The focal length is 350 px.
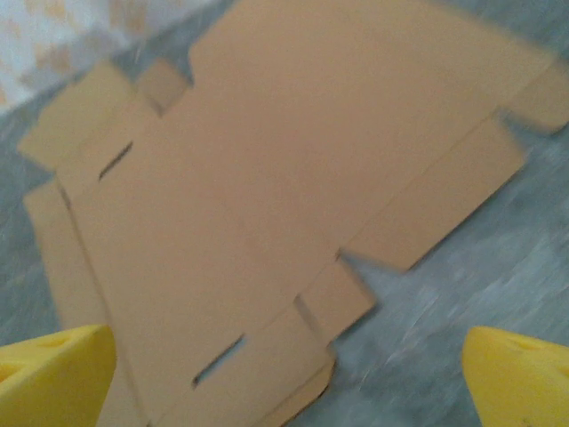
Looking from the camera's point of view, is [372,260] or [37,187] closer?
[372,260]

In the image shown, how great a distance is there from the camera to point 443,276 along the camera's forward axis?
236 millimetres

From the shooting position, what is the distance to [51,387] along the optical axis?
7.0 centimetres

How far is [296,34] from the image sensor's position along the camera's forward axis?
37.1cm

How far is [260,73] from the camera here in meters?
0.373

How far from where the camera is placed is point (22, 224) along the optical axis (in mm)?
452

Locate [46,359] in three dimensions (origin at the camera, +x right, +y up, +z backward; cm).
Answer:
(-5.0, -3.1, -7.1)

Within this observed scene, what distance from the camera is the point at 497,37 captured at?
280 mm

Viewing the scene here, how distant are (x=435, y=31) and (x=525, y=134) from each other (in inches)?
4.96

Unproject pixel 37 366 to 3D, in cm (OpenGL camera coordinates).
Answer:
(-5.0, -3.1, -6.8)

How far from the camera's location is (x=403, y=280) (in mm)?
246

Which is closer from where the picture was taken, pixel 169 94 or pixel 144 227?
pixel 144 227

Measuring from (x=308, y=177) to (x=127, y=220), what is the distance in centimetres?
20.8

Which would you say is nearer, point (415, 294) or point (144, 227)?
point (415, 294)

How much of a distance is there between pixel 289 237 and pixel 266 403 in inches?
4.98

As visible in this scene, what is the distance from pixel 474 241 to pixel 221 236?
8.11 inches

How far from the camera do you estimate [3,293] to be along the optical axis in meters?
0.419
